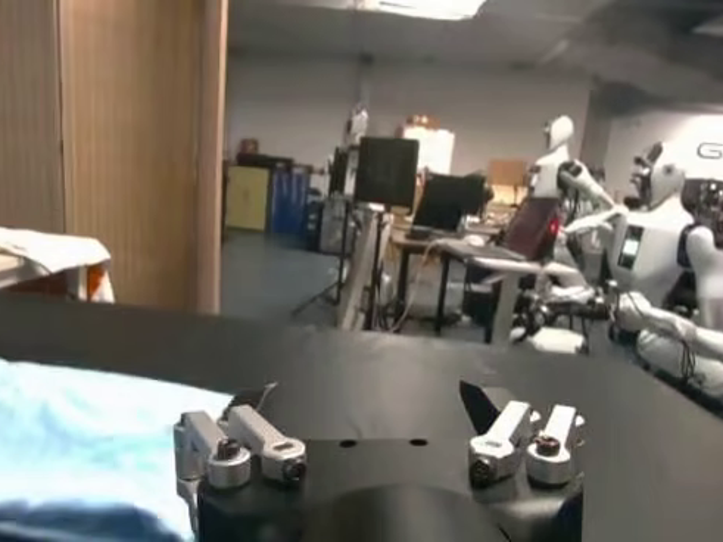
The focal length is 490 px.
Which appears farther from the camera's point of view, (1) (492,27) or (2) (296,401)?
(1) (492,27)

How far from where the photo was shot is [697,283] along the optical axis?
1622mm

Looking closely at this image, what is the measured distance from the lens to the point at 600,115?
6568mm

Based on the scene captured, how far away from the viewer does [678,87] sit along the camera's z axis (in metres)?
6.274

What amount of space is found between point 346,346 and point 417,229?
224.8 cm

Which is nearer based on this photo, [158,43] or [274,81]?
[158,43]

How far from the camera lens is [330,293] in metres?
4.195

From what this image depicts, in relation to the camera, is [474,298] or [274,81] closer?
[474,298]

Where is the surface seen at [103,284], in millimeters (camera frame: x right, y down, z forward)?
(-736, 40, 1356)

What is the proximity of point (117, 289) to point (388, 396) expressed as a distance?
1.800 m

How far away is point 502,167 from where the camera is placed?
6732mm

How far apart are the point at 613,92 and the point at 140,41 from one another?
21.078ft

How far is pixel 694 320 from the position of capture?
5.405 feet

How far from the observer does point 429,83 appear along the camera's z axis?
666.0 cm

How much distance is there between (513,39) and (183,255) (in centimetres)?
603.9

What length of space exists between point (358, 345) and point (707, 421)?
43.0cm

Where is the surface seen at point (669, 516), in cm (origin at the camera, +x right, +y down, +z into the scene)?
(24.3, 19.4, 38.3)

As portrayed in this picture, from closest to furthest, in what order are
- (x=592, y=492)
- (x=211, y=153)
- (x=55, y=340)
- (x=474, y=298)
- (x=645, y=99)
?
(x=592, y=492) → (x=55, y=340) → (x=211, y=153) → (x=474, y=298) → (x=645, y=99)

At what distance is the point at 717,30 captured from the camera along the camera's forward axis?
606.2 centimetres

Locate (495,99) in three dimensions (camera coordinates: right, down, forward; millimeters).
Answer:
(1817, -2330, 6656)

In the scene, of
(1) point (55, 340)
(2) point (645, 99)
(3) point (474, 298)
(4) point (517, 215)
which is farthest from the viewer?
(2) point (645, 99)

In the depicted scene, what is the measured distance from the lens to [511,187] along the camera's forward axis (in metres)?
6.811

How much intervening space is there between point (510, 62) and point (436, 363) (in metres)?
6.863
